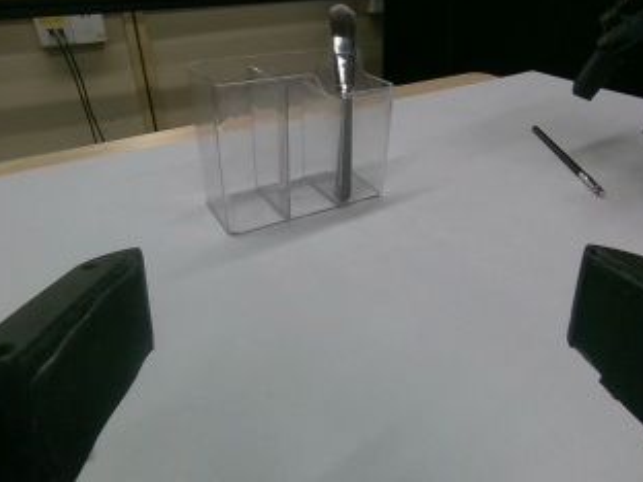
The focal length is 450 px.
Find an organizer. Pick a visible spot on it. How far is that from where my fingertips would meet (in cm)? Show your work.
Where the fingertips would meet: pixel (354, 264), depth ≈ 11.4 cm
Organizer: pixel (268, 104), depth ≈ 26.3 cm
Forward = object depth - fingertip depth = 26.3 - 11.4 = 14.9 cm
Right of the fingertips ≈ -3.7 cm
Down from the fingertips ≈ -8.4 cm
Straight-line distance = √(forward² + right² + down²) = √(14.9² + (-3.7)² + (-8.4)²) = 17.5 cm
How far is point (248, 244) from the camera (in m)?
0.294
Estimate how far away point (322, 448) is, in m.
0.177
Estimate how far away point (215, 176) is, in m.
0.289
